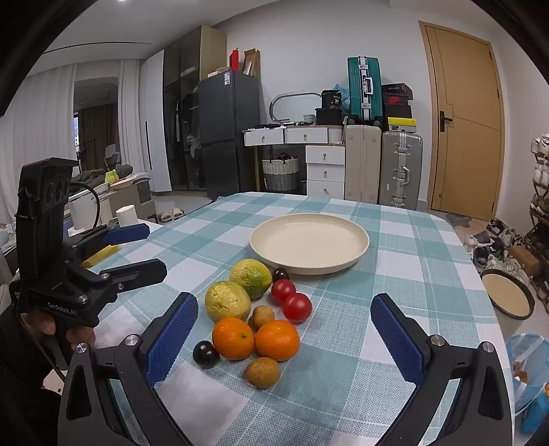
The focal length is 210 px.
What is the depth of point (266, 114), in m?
2.10
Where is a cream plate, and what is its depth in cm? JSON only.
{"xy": [305, 243], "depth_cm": 36.1}
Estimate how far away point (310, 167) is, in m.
1.89
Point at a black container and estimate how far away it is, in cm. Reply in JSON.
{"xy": [326, 116], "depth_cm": 167.7}
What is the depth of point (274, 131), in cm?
176.5
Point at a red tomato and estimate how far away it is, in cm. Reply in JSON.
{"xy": [296, 307], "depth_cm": 20.1}
